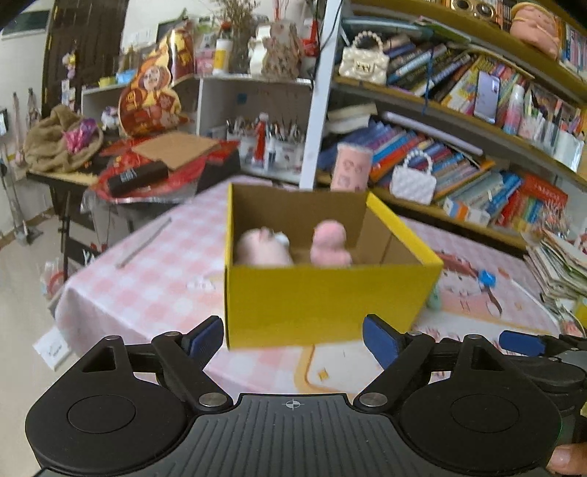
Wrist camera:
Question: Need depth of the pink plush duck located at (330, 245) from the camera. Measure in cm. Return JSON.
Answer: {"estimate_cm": 38.5}

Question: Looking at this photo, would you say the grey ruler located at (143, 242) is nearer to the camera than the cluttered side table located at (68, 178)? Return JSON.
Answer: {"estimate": true}

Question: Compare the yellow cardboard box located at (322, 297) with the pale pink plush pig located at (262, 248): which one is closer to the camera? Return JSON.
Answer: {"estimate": "yellow cardboard box"}

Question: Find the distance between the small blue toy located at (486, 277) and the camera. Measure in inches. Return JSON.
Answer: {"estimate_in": 18.7}

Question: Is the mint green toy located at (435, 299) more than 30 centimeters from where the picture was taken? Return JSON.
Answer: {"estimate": true}

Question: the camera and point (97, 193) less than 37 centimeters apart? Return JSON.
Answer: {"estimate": false}

